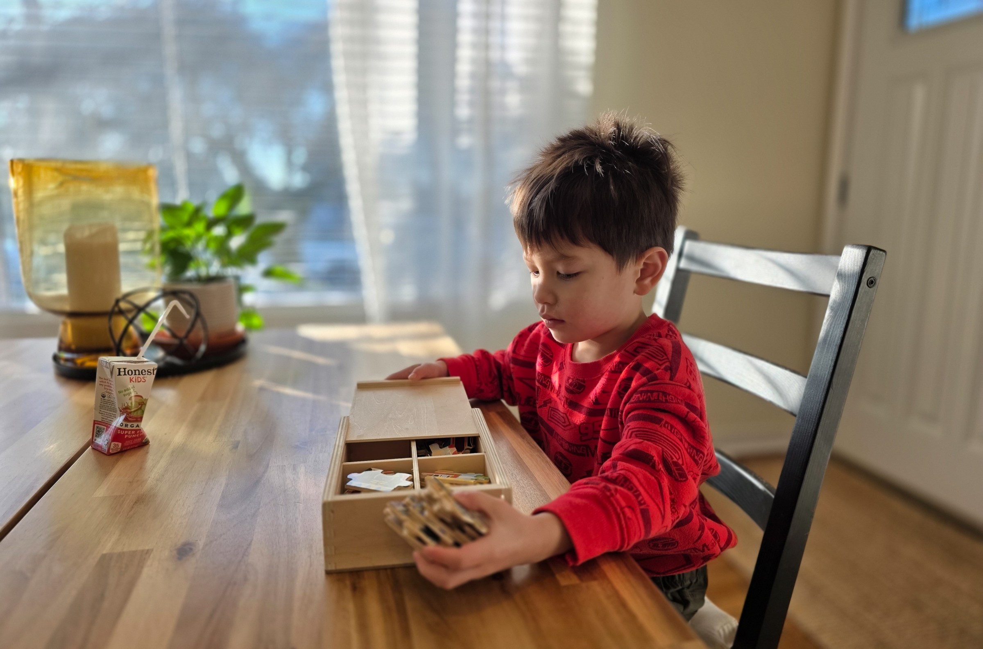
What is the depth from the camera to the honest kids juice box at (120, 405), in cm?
85.2
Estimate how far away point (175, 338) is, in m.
1.278
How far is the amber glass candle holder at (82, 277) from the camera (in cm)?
124.9
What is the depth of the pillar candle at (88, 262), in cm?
123.9
